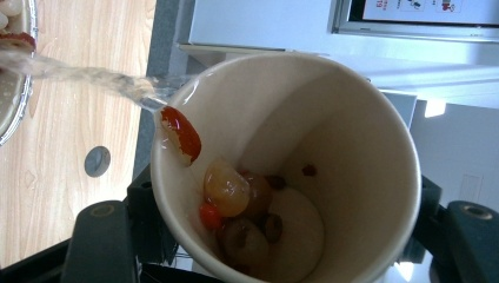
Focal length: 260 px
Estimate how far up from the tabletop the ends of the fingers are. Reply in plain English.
The fingertips are 303 mm off the tabletop.
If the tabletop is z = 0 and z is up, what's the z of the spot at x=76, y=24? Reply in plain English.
The spot at x=76, y=24 is 0 mm above the tabletop.
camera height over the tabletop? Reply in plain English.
The camera is 323 mm above the tabletop.
